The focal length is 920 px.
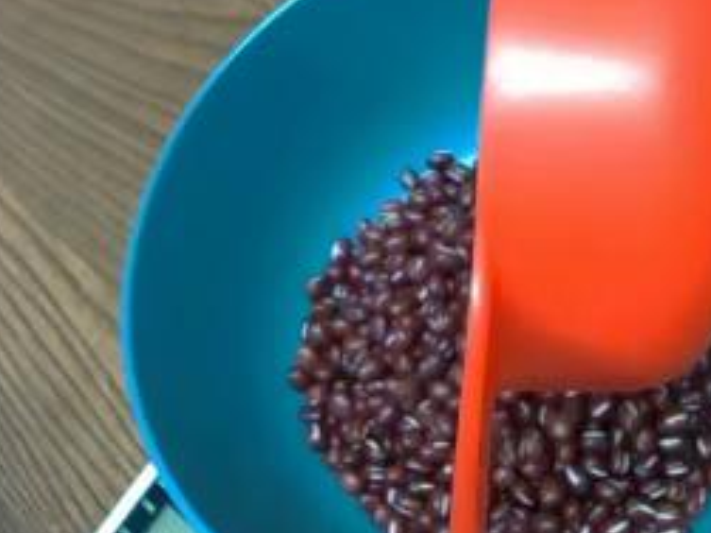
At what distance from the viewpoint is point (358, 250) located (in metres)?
0.261

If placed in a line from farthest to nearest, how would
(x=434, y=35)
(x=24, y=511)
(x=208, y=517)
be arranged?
(x=24, y=511), (x=434, y=35), (x=208, y=517)

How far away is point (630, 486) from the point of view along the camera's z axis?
0.203 metres

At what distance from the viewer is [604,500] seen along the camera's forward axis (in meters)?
0.203

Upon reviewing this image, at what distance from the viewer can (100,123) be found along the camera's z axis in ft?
1.261

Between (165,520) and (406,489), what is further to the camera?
(165,520)

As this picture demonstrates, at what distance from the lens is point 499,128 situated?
8.9 cm

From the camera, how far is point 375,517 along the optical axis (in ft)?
0.732

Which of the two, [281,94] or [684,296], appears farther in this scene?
[281,94]

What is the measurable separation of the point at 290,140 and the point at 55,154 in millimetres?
170

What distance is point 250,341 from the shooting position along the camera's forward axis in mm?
241

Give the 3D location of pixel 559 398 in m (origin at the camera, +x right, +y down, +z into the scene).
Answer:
(0.048, 0.031, 0.213)

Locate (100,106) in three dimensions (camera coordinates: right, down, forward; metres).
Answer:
(-0.100, -0.064, 0.388)

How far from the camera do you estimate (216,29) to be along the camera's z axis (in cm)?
38.5

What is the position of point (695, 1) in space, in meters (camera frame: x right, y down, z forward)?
(0.035, -0.027, 0.091)

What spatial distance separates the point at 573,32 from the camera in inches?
3.51

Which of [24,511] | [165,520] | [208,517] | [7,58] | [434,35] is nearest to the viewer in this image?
[208,517]

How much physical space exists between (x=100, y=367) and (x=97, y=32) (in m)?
0.153

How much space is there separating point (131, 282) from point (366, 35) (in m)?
0.086

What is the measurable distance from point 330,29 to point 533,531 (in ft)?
0.433

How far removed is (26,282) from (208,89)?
16.7 centimetres

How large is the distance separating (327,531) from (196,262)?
71 mm

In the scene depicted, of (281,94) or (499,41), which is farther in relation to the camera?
(281,94)
